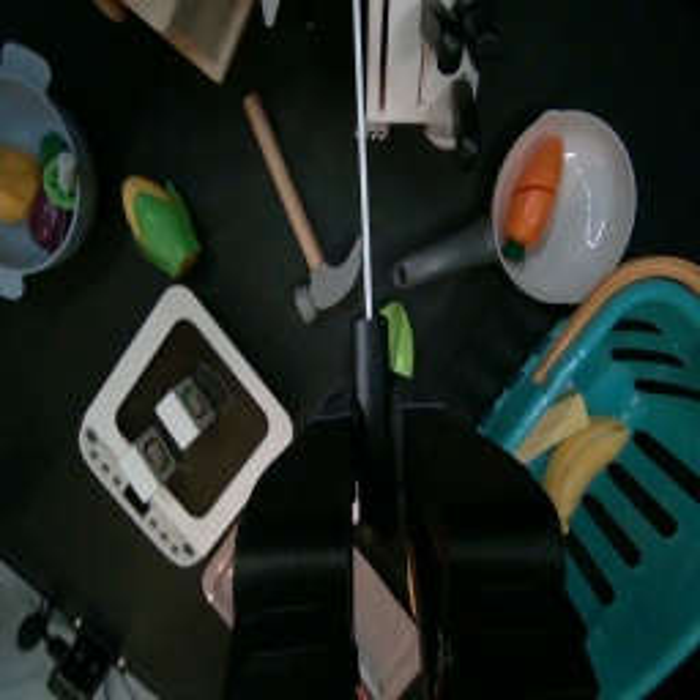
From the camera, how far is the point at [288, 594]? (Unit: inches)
2.8 inches
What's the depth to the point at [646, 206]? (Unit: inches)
14.4 inches
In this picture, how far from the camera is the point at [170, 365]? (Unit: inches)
15.3 inches
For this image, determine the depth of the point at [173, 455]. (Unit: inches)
15.7 inches
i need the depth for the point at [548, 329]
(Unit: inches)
15.4 inches
